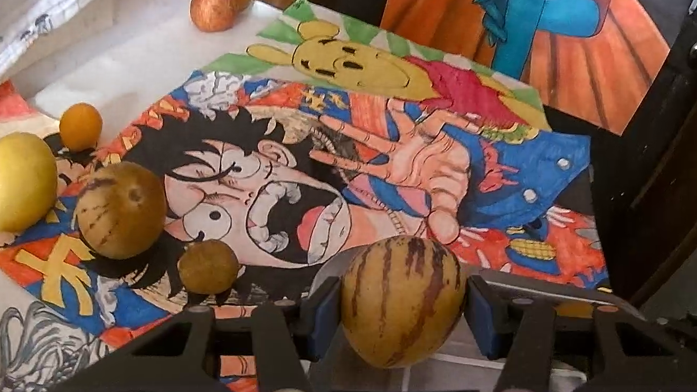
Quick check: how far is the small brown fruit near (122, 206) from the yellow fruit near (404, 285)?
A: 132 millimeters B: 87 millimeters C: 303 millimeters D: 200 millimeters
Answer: A
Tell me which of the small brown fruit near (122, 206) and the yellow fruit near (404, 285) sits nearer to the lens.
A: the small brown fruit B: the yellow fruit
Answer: B
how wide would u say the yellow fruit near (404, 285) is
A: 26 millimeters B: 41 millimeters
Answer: B
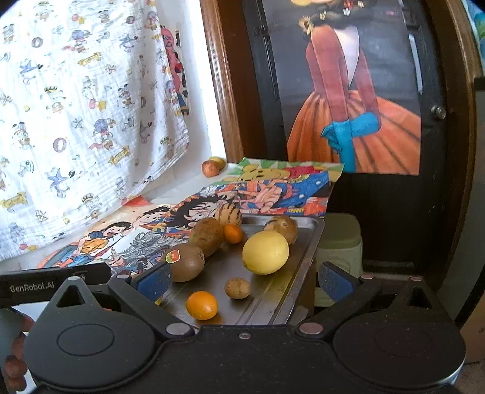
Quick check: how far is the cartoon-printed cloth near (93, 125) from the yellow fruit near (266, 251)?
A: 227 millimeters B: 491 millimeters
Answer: B
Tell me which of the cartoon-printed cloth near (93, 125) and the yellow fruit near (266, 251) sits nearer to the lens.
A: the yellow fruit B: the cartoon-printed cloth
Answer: A
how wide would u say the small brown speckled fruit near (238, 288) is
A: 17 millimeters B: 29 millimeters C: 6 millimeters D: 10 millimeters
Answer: B
